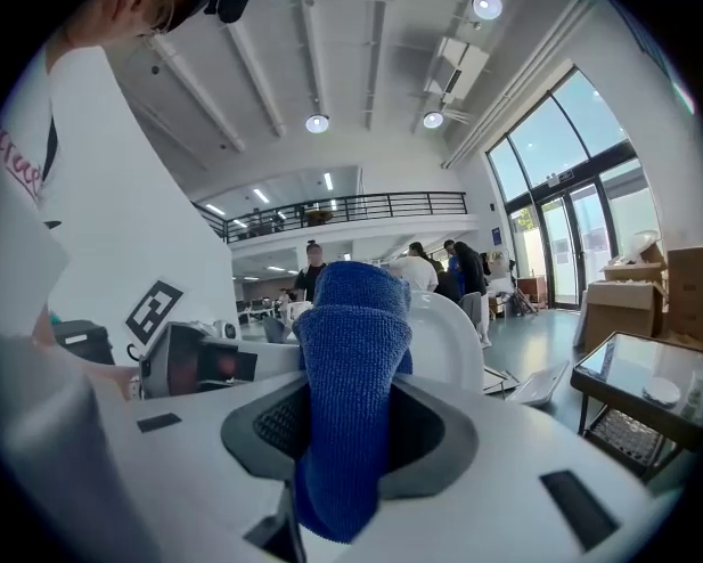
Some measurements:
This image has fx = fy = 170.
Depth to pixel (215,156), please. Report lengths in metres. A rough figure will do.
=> About 4.14 m
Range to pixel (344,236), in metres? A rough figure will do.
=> About 4.40 m
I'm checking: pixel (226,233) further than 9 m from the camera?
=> No
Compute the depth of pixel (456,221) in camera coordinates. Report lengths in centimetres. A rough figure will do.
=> About 440 cm
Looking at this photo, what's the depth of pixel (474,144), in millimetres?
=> About 3450 mm
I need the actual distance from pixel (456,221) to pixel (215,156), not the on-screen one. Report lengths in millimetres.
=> About 7945 mm
